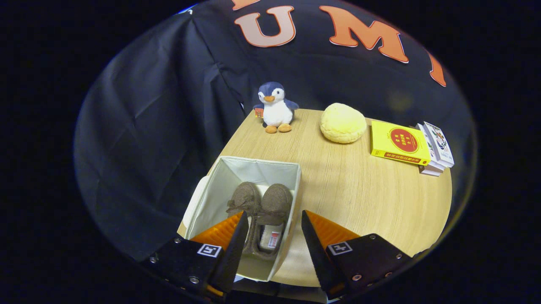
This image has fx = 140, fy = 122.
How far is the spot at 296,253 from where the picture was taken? 28.1 centimeters
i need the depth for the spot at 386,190 32.1 centimeters
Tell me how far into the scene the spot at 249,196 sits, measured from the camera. 34.2 centimeters
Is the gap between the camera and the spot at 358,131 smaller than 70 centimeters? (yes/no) Yes
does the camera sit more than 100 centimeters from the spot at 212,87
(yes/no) No
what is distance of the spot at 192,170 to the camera 74.4 centimeters
